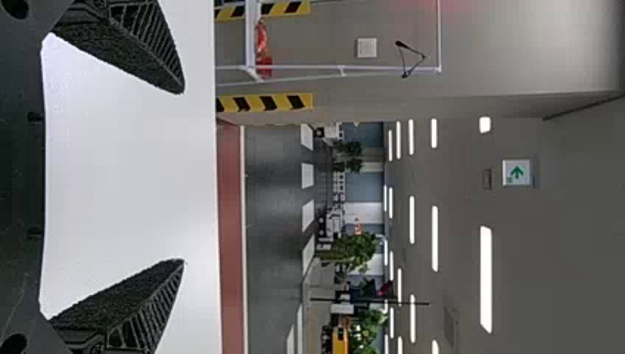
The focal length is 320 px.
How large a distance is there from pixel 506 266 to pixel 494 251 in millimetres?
276

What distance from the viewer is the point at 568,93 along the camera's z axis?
6.337ft

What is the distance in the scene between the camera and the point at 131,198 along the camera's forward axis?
36.7 cm

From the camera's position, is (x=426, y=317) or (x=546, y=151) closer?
(x=546, y=151)

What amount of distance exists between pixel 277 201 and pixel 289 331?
2203 mm

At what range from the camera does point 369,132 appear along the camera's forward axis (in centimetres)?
870.5

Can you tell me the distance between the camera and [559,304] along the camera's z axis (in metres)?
2.56

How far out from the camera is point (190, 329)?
49.2 centimetres

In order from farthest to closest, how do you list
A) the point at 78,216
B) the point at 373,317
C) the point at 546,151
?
the point at 373,317, the point at 546,151, the point at 78,216

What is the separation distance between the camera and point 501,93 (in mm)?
1962

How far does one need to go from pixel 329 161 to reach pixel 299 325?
4.22 metres

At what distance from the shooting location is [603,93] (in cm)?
191.6

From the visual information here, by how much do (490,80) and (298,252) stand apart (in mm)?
4778

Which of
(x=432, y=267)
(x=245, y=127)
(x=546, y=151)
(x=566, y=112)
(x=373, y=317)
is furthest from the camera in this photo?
(x=373, y=317)

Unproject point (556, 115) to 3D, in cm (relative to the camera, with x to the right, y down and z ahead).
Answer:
(194.6, -47.8, 252.1)

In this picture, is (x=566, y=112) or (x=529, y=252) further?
(x=529, y=252)

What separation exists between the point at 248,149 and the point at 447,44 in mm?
2079

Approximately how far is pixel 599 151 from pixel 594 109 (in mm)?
283

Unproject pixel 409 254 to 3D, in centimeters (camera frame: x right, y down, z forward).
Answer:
(234.0, 191.2, 773.6)

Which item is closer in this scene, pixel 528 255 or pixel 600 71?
pixel 600 71

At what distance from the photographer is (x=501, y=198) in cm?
350.1

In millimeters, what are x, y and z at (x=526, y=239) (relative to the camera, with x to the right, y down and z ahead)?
(2038, 609, 3008)

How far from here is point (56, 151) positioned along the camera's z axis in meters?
0.27
